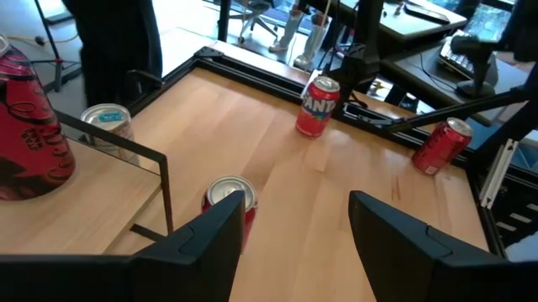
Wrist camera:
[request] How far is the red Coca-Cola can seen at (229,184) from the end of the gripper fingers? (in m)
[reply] 0.213 m
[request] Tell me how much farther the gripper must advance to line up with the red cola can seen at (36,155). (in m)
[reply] 0.091 m
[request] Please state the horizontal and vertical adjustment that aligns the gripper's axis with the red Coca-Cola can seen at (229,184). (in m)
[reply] left 0.060 m, down 0.084 m
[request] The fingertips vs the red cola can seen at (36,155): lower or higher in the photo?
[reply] lower
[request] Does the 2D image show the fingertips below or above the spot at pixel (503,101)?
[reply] below
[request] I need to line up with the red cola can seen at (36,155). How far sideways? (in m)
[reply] left 0.186 m
